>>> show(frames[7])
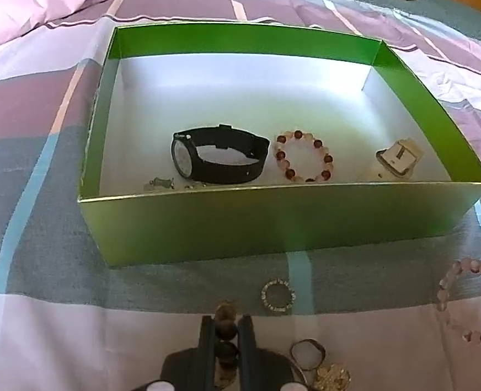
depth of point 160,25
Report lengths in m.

0.271 meters

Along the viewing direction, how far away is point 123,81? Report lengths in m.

0.302 meters

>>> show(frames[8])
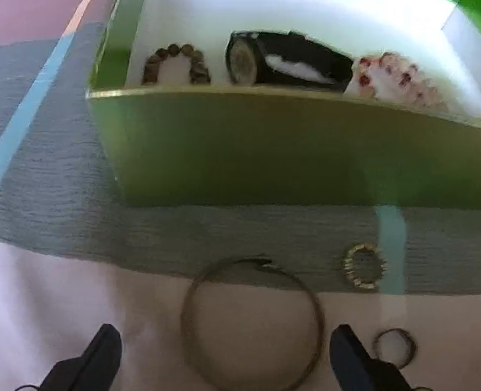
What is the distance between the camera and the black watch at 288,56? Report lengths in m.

0.196 meters

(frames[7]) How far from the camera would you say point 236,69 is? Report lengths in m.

0.322 meters

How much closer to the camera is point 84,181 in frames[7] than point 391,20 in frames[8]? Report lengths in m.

0.096 meters

